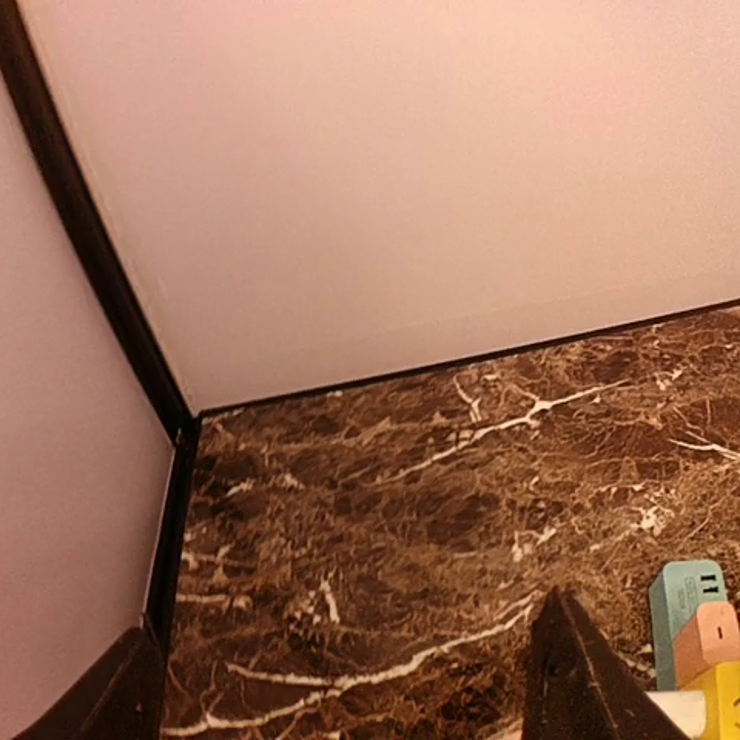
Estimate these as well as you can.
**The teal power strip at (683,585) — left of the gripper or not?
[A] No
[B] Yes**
A

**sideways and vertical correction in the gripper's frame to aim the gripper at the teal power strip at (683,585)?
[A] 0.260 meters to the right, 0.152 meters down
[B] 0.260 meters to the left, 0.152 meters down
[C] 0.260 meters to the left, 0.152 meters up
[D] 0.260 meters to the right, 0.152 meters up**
A

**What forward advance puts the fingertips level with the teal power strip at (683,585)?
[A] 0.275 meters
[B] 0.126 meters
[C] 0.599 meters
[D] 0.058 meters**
B

